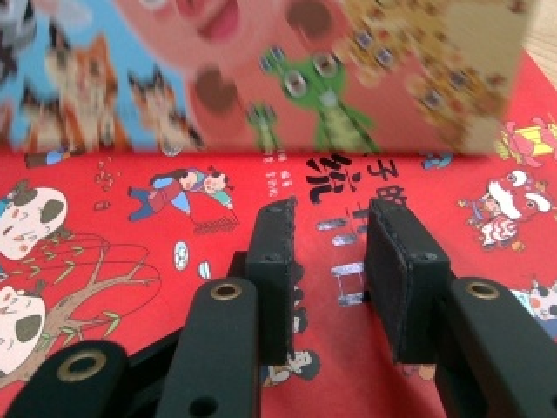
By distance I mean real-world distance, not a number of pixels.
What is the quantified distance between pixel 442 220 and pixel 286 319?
2.66 inches

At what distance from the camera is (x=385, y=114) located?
12.3 centimetres

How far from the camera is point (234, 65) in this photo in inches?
4.96

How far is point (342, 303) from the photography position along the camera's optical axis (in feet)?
0.350

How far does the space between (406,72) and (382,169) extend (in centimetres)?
3.2

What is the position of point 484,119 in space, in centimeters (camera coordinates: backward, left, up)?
(-11.8, -6.6, 2.9)

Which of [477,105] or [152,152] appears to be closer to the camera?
[477,105]

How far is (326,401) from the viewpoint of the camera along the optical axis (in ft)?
0.311

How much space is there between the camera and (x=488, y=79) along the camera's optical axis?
0.112 meters

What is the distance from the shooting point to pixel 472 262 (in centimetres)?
10.7

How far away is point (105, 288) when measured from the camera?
0.120m

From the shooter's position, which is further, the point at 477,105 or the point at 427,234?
the point at 477,105

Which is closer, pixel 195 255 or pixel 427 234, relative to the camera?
pixel 427 234

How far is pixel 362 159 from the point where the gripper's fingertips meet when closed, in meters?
0.034

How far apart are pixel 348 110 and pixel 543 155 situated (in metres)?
0.067

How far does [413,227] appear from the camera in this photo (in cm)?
7.8

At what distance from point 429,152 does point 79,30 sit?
4.89 inches

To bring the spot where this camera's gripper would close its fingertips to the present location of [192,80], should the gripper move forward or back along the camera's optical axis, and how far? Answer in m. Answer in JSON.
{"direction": "forward", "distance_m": 0.019}

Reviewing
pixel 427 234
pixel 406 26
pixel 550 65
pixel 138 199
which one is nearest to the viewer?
pixel 427 234

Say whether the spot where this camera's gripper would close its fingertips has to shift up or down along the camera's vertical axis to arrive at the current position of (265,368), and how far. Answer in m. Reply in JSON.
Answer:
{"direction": "down", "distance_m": 0.036}

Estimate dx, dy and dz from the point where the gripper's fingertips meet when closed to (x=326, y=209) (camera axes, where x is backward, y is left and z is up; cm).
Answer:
(-1.1, 0.0, 0.6)

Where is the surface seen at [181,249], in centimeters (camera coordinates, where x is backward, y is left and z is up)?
(-12.3, 3.1, -1.3)

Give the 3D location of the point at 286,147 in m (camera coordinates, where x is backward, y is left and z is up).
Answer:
(-0.135, -0.003, 0.022)

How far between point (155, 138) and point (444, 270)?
113mm

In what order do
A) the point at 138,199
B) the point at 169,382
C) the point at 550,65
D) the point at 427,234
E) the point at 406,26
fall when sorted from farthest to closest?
the point at 550,65 > the point at 138,199 > the point at 406,26 > the point at 427,234 > the point at 169,382

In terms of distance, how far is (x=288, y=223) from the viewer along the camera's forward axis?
8.4 centimetres

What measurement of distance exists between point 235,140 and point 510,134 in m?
0.097
